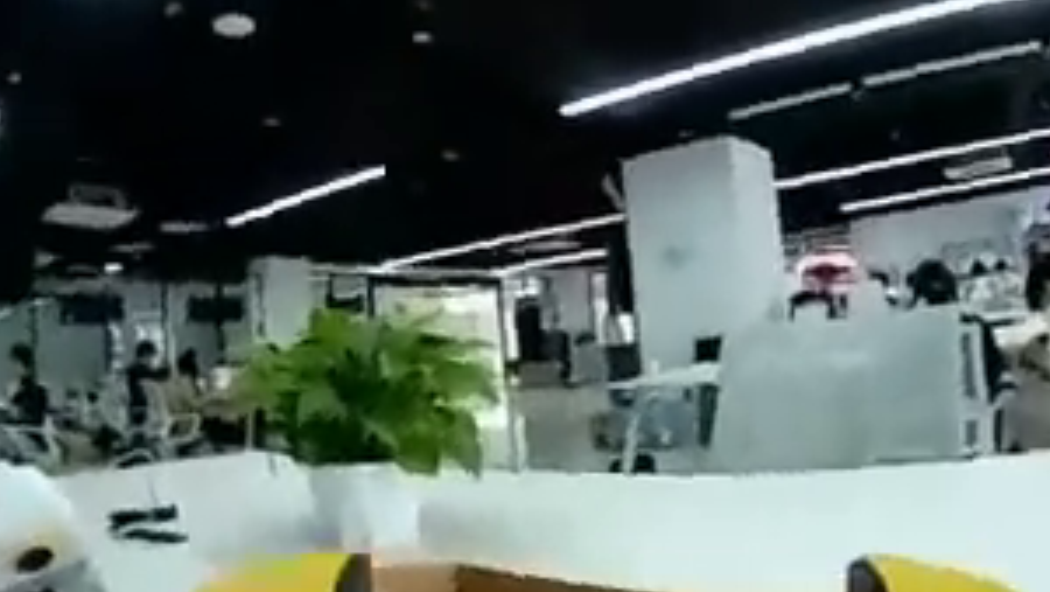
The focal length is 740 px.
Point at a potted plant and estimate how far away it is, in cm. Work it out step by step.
Location: (372, 394)
Edge pixels: (319, 309), (425, 470)
Apparent size = √((425 − 319)² + (470 − 309)²) = 193 px
Actual size ≈ 24.5 cm
Distance from the camera = focal length × actual size ÷ apparent size = 740 × 24.5 ÷ 193 = 93.9 cm
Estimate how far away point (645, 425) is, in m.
4.322
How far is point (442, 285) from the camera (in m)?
5.482
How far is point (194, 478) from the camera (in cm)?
149.1
